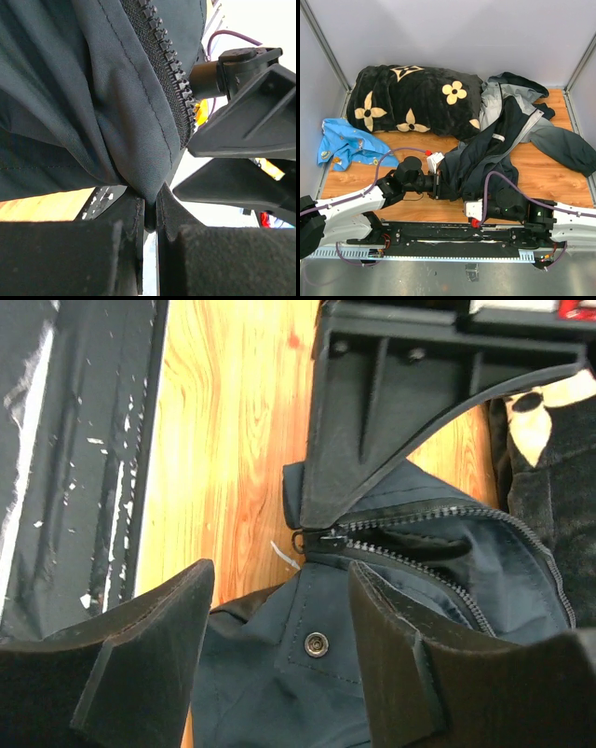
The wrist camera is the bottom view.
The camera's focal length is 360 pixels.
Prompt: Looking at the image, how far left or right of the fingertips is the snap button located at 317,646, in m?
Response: Right 0.017 m.

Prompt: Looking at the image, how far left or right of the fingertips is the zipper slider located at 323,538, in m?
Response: Right 0.019 m.

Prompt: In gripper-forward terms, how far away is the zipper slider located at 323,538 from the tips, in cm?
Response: 1.8 cm.

